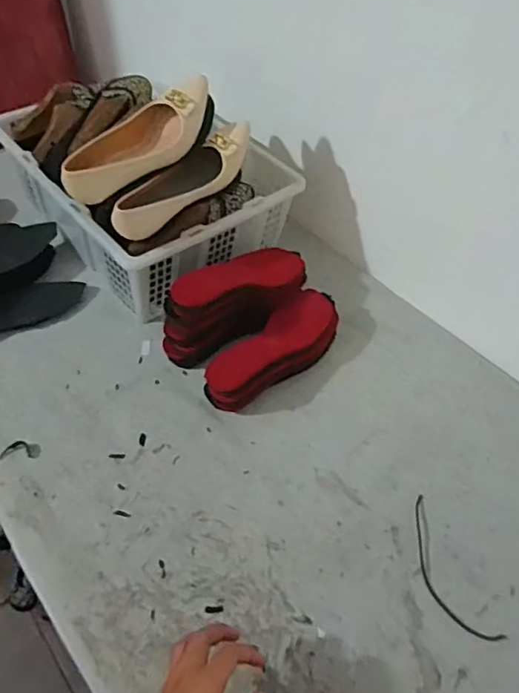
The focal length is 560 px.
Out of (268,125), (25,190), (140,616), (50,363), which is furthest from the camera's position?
(268,125)

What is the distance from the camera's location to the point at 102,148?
70.4cm

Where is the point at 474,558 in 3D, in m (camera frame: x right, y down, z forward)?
(0.250, 0.245, 0.709)

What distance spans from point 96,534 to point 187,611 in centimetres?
13.3

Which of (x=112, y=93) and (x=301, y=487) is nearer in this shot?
(x=301, y=487)

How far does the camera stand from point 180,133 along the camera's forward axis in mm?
741

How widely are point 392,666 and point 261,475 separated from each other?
0.241 meters

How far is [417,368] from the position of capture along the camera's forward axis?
877 mm

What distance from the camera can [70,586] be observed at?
0.624 meters

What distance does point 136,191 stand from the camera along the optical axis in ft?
2.315

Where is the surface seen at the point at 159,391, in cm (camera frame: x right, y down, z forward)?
(-14.4, 6.2, 80.1)

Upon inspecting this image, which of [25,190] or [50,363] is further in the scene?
[25,190]

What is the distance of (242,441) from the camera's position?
0.772 metres

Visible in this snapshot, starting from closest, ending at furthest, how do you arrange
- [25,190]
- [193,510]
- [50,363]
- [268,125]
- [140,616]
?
[140,616]
[193,510]
[50,363]
[25,190]
[268,125]

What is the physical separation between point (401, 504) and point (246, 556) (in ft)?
0.679

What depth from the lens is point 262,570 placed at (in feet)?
2.197

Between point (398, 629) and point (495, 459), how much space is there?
0.266m

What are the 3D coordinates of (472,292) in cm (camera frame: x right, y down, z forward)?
(33.0, -8.6, 88.9)

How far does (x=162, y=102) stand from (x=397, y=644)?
28.04 inches

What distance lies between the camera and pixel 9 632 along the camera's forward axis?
1.256m

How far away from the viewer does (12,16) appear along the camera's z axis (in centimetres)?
116.8

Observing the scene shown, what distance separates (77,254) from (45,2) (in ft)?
2.278

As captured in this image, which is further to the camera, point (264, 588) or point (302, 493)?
point (302, 493)
